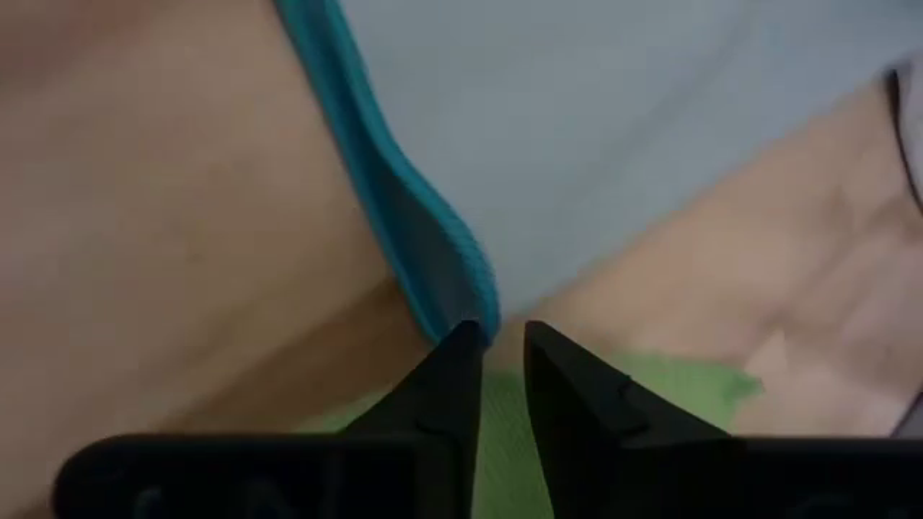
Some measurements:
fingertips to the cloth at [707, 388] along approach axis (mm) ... 82
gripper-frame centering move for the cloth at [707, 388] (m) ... right 0.099; down 0.069
